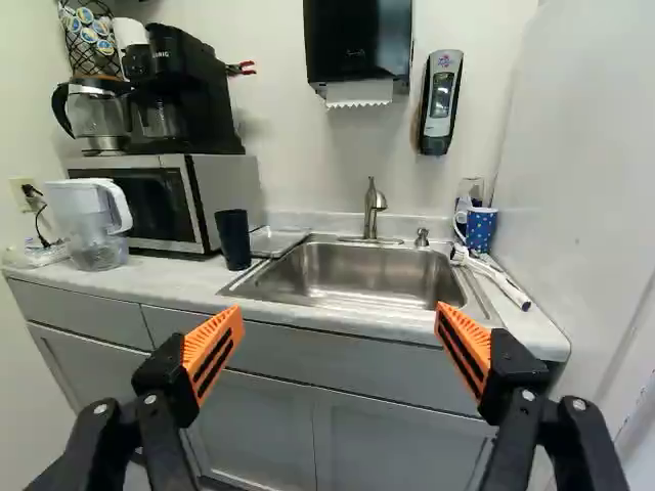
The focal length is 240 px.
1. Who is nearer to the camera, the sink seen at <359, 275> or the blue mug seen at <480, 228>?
blue mug
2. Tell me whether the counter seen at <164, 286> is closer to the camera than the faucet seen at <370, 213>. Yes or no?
yes
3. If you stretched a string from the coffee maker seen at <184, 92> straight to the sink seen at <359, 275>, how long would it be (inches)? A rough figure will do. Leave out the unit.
33
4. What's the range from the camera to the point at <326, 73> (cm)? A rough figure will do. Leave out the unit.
70
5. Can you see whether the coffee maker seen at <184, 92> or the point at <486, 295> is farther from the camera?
coffee maker seen at <184, 92>
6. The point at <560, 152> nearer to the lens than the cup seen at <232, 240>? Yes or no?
yes
